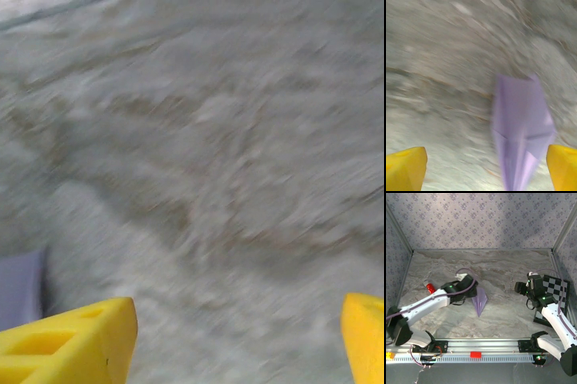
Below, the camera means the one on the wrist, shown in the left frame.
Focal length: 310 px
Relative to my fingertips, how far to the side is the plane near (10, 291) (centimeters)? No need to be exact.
Estimate: 23 cm left.
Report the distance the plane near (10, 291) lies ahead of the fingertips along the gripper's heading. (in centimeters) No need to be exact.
Around 17 cm forward.
